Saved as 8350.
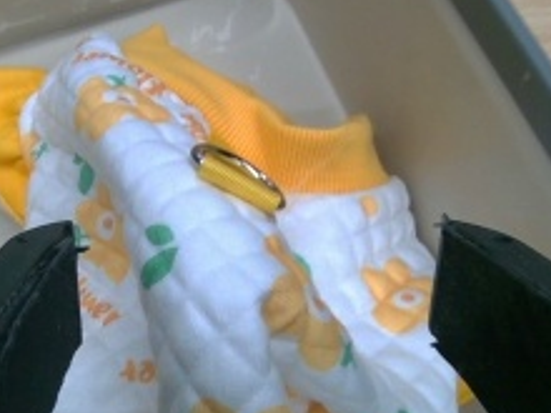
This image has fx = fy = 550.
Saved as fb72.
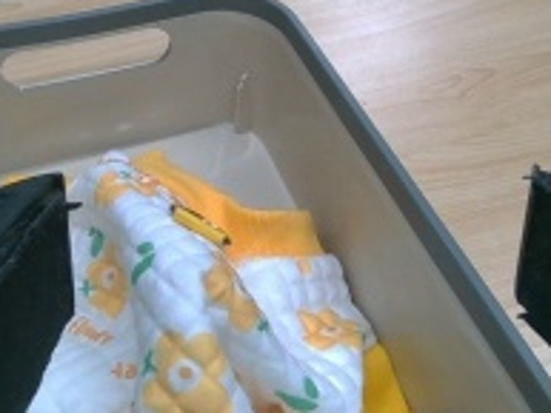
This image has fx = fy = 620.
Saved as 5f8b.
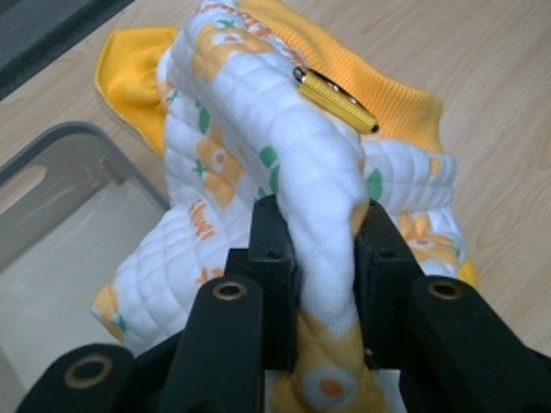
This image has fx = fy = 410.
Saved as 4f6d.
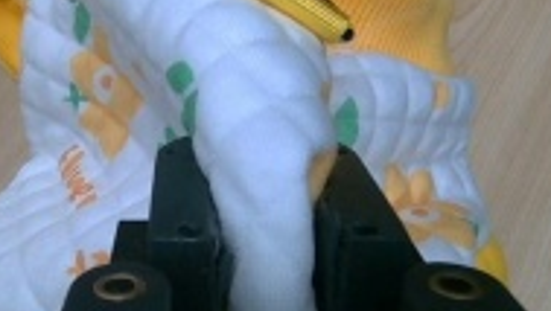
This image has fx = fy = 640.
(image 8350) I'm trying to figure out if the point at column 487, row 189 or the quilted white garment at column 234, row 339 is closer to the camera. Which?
the quilted white garment at column 234, row 339

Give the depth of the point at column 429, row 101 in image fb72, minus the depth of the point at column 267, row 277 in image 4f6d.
0.310 metres

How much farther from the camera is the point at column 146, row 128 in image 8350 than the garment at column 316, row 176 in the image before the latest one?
0.043 metres

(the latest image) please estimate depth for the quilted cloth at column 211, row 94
approximately 0.092 metres

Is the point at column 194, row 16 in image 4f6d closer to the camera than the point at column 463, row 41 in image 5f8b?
yes

